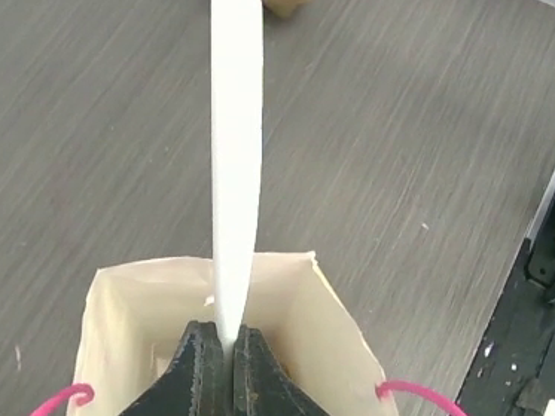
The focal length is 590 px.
Of point (x=528, y=367) and point (x=159, y=320), which lies nearer to the camera? Return JSON. Answer: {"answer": "point (x=159, y=320)"}
nearer the camera? point (x=506, y=335) or point (x=549, y=49)
Return JSON. Answer: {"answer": "point (x=506, y=335)"}
the depth at point (x=512, y=390) (cm)? Return JSON. Answer: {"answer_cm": 55.2}
Of the two, point (x=305, y=342) and point (x=186, y=244), which one is farther back? Return JSON. Answer: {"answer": "point (x=186, y=244)"}
How far off is point (x=159, y=320) from point (x=512, y=390) (cm)? Return JSON. Answer: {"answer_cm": 36.0}
Let me check the distance from point (x=528, y=367) to point (x=549, y=49). Use cm. Return JSON. Answer: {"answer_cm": 39.0}
